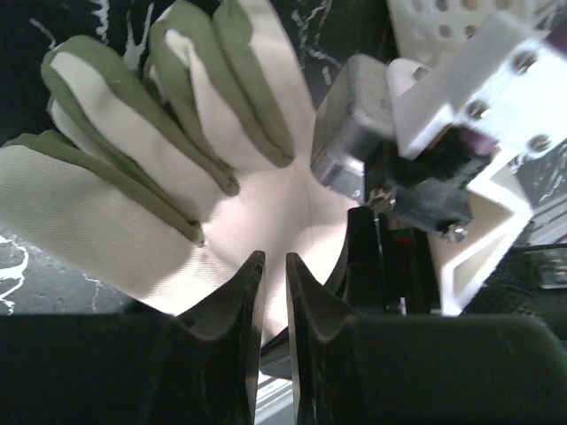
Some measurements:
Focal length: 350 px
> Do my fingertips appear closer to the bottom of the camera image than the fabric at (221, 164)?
Yes.
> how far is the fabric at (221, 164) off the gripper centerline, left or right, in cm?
For the fabric at (221, 164): 2.4 cm left.
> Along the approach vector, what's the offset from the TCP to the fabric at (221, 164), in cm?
Looks like 3.5 cm.
